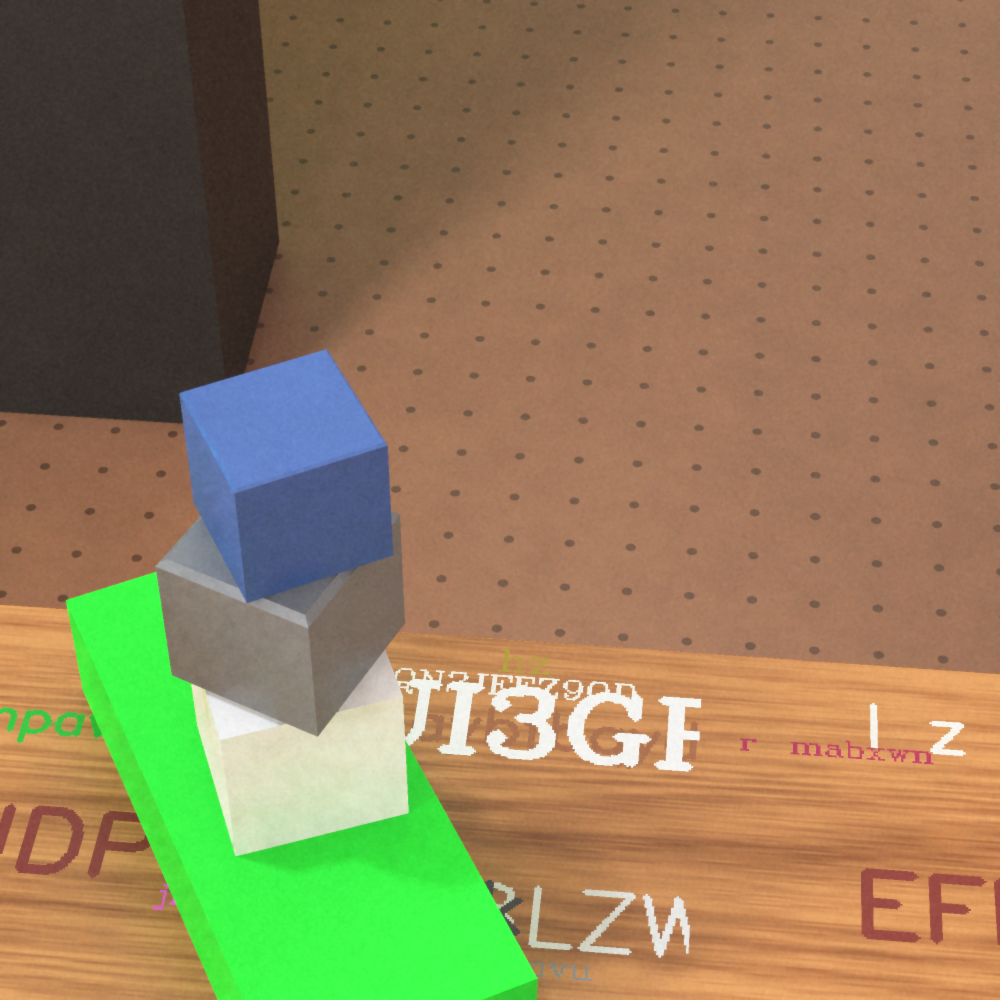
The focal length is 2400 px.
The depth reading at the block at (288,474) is 0.4 meters.
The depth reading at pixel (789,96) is 2.3 meters.
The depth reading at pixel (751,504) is 1.9 meters.
